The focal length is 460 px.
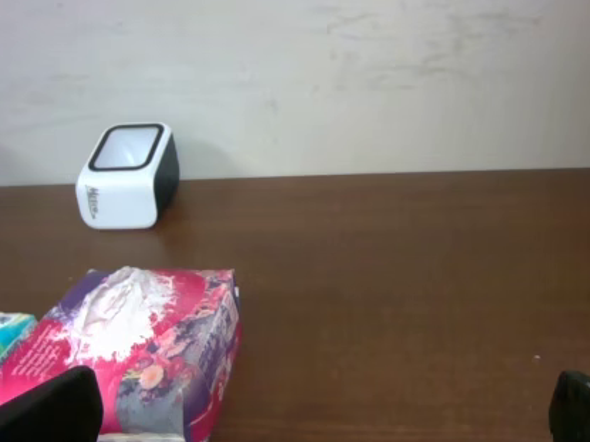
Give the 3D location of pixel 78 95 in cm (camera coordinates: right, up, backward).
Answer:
(-28.0, 16.3, -61.7)

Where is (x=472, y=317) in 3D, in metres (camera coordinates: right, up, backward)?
(0.141, -0.077, -0.356)

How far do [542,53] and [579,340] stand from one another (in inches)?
14.27

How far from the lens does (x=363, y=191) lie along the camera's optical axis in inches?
22.82

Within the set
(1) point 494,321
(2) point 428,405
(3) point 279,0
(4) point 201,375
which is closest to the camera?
(4) point 201,375

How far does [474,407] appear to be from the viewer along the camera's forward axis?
0.930 ft

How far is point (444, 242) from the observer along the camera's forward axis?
1.502 ft

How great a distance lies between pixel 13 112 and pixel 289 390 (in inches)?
22.01

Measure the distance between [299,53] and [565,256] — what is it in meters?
0.37

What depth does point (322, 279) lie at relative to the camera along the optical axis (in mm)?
420

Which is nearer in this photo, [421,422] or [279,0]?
[421,422]

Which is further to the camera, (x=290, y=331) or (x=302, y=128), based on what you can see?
(x=302, y=128)

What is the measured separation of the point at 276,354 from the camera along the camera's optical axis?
341 mm

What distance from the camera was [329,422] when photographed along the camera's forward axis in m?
0.28

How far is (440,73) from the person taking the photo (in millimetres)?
554

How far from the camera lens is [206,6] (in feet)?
1.80

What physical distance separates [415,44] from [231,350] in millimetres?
414

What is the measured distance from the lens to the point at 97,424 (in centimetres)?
9.7

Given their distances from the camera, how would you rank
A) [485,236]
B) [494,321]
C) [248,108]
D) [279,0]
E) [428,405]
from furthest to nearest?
[248,108]
[279,0]
[485,236]
[494,321]
[428,405]

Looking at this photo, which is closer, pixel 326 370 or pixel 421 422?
pixel 421 422

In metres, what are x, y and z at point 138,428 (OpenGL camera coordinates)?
(-0.084, -0.111, -0.251)

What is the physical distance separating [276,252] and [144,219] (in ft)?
0.54

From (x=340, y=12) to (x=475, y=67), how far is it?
175 mm
